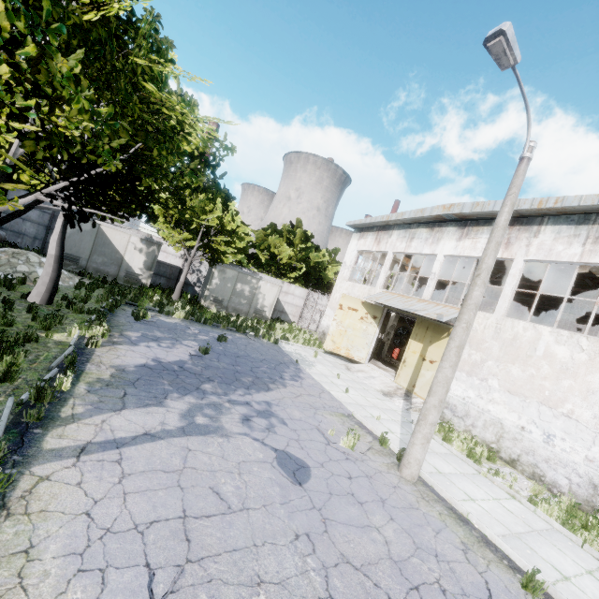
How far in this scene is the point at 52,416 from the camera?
214 inches

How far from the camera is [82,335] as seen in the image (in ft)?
30.9

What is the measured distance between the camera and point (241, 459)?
6105 millimetres

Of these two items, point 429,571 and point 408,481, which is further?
point 408,481

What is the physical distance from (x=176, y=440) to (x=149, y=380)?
267 cm

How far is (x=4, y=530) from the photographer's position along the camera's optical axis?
133 inches

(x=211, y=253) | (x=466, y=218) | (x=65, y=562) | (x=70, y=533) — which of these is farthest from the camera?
(x=211, y=253)

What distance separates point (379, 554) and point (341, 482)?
1654 millimetres

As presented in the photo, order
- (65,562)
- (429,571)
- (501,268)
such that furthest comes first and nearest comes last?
1. (501,268)
2. (429,571)
3. (65,562)

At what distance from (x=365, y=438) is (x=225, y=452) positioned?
470 centimetres

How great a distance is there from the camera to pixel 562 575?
5992 mm

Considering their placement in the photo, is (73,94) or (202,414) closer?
(73,94)

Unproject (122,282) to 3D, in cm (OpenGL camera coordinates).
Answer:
(-1140, 111, -1925)

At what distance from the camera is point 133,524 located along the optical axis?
156 inches

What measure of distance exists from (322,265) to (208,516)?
91.3ft

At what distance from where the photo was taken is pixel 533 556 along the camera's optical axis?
6.28 m

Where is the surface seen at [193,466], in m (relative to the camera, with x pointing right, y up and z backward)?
(-1.92, -3.02, -5.41)

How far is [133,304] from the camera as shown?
1528 cm

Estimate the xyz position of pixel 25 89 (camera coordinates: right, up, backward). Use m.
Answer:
(-2.77, 2.13, -3.03)

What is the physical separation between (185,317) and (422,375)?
42.2 ft

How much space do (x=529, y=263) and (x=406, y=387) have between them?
1199 cm

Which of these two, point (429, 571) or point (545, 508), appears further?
point (545, 508)

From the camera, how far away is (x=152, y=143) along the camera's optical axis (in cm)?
576
